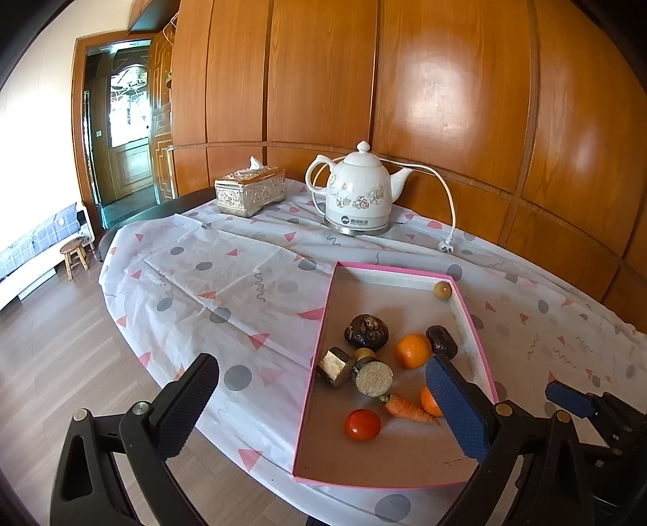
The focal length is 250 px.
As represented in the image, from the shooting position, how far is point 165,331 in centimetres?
28.0

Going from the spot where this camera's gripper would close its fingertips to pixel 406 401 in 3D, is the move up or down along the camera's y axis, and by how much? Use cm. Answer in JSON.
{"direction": "down", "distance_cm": 7.3}

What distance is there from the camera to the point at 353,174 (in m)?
0.46

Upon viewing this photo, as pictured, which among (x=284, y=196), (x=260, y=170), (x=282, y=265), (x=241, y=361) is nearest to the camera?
(x=241, y=361)

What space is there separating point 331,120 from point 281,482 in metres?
0.74

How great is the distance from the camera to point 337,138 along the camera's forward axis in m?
0.60

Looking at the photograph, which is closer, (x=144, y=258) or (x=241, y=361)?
(x=241, y=361)

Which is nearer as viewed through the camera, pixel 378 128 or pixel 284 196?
pixel 378 128

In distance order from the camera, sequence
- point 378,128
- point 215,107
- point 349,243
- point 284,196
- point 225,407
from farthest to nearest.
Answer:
point 215,107
point 284,196
point 378,128
point 349,243
point 225,407

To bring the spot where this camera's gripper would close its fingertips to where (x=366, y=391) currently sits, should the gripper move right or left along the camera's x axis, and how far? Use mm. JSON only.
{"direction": "right", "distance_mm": 40}

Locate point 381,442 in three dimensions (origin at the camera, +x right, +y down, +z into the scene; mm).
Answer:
(53, 142, 182)

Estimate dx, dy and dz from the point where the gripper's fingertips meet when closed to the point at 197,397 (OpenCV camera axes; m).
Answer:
(-0.050, 0.012, -0.046)

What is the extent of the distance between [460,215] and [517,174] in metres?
0.18

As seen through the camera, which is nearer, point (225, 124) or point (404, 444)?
point (404, 444)

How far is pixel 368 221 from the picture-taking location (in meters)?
0.50

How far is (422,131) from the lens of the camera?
46.7 centimetres

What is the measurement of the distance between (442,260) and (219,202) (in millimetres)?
553

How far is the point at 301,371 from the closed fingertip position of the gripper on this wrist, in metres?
0.13

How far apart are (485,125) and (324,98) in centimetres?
42.1

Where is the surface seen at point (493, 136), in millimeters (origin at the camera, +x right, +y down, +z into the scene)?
(377, -317, 376)

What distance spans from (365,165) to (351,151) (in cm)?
18.0

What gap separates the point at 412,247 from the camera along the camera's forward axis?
0.44 meters

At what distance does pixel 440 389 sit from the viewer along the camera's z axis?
92 mm

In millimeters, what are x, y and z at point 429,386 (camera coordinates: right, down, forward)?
(52, 50, 103)

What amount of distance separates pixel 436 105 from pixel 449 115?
0.128 ft

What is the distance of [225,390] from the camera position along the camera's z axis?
22.4 centimetres

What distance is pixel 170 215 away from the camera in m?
0.61
